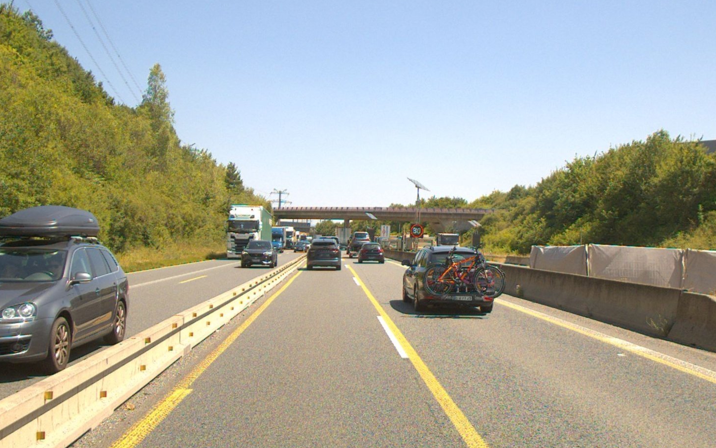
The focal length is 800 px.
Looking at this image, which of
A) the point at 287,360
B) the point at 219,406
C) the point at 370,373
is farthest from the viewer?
the point at 287,360

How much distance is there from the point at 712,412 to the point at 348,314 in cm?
991

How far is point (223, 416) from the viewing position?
22.4ft

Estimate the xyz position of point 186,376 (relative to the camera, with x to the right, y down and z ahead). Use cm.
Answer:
(-195, 164, 897)

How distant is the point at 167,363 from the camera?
9.01 meters

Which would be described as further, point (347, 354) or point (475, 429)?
point (347, 354)

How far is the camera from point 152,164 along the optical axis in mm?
66559

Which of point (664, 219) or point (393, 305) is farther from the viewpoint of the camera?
point (664, 219)

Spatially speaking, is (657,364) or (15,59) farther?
(15,59)

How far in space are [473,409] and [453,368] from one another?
2.21 meters

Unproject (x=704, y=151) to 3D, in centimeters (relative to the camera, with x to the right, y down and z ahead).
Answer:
(3210, -636, 7395)

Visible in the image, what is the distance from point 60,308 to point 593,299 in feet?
40.2

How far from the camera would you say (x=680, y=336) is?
13.1m

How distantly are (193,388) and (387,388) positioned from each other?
2.00m

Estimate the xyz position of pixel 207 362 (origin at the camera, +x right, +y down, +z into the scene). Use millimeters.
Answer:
(-1882, 1650, 9910)

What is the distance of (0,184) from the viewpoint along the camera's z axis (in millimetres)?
29164

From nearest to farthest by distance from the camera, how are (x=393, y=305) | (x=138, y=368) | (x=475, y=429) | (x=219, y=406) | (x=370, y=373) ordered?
(x=475, y=429) → (x=219, y=406) → (x=138, y=368) → (x=370, y=373) → (x=393, y=305)

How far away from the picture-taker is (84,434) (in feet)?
19.5

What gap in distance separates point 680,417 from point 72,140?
44485mm

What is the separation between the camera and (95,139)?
160ft

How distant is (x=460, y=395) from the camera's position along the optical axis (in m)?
8.01

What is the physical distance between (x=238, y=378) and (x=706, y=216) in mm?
69777

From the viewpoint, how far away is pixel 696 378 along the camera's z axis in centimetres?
933
